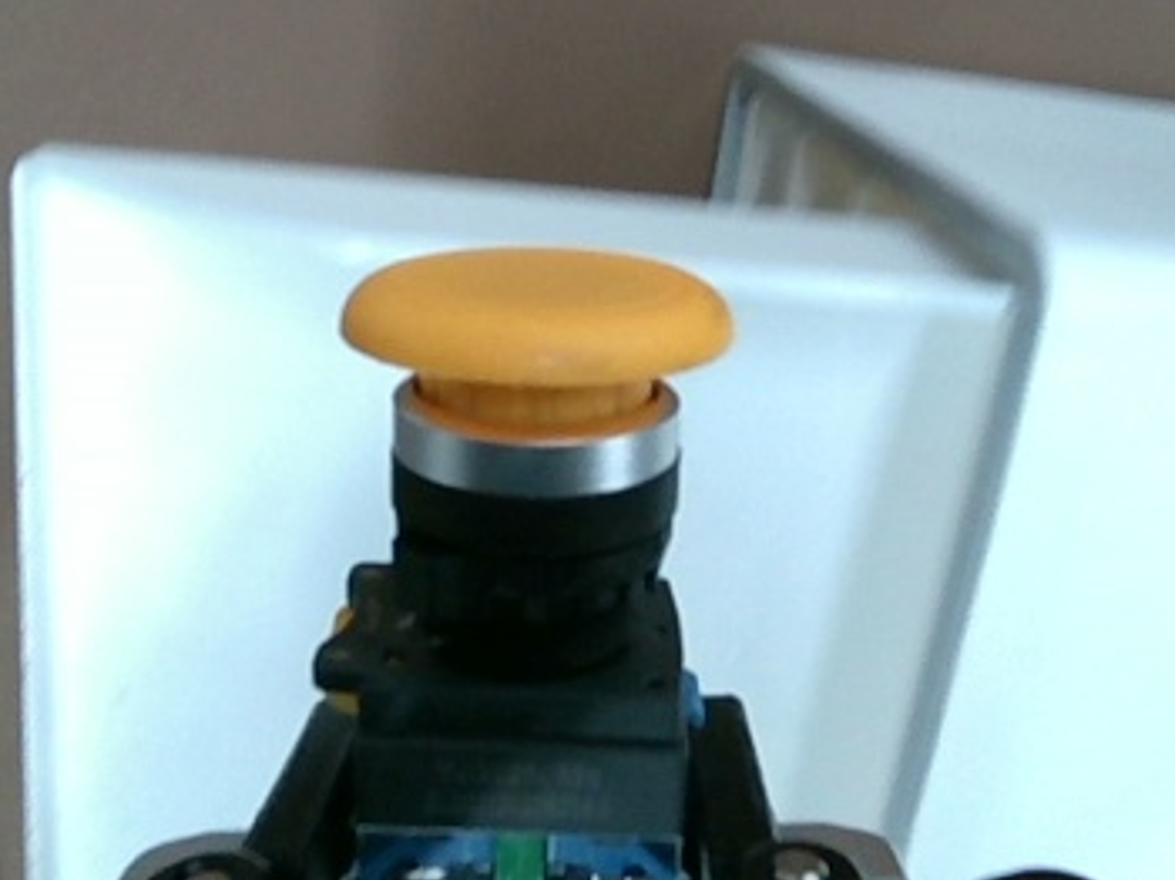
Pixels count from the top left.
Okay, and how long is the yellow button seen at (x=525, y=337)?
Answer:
Taking its longest dimension, the yellow button seen at (x=525, y=337) measures about 39 millimetres.
